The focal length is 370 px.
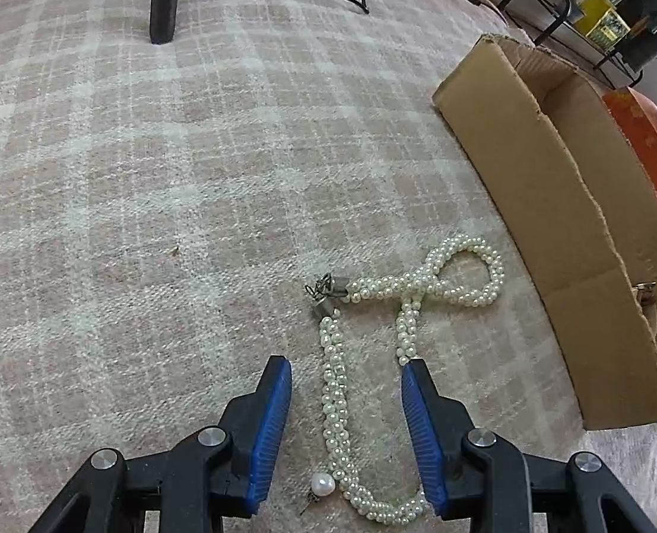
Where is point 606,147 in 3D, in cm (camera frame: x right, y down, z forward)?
(25.1, -11.1, 24.9)

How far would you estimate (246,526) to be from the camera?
10.2 cm

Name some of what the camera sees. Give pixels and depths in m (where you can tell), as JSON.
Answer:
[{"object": "pearl necklace", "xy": [342, 423]}, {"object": "small dull metal clasp", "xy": [323, 290], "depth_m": 0.141}]

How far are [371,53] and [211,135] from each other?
0.469 feet

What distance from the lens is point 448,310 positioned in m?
0.17

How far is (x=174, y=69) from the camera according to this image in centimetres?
16.4

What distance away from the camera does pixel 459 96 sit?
0.20 metres

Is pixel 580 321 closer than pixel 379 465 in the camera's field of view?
No

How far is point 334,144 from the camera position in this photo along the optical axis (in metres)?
0.18

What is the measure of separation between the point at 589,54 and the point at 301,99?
10.091 ft

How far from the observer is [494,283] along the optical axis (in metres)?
0.18

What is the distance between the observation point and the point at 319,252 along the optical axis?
0.15 m

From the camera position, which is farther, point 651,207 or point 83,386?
point 651,207

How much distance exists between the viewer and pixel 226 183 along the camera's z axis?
0.492ft

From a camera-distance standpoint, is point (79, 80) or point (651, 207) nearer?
point (79, 80)

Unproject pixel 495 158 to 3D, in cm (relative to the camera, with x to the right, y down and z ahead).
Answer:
(9.8, -6.5, 19.3)

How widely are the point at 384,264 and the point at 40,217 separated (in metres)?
0.15

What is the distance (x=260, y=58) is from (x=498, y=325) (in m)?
0.20
